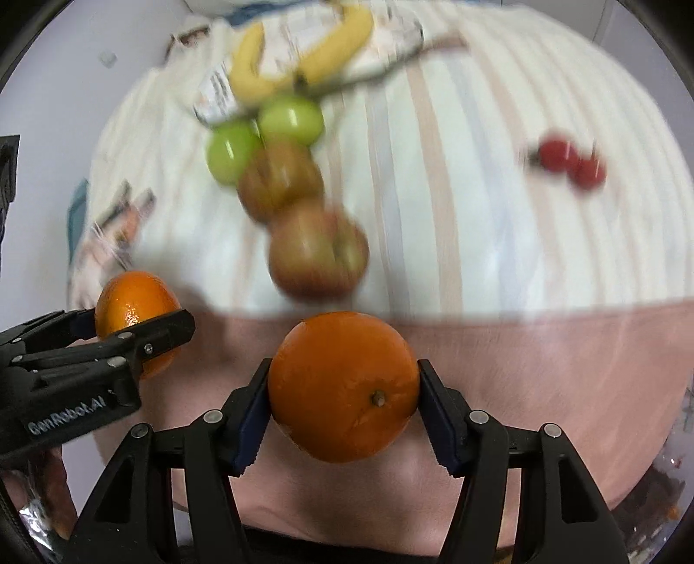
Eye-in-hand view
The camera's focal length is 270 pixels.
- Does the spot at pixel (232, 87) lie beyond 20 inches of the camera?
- No
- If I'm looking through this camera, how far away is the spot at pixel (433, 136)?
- 5.9 inches
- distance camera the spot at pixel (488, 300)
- 5.4 inches
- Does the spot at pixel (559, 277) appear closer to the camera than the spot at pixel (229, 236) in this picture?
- Yes
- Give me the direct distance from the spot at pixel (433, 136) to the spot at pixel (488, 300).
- 4.4 inches
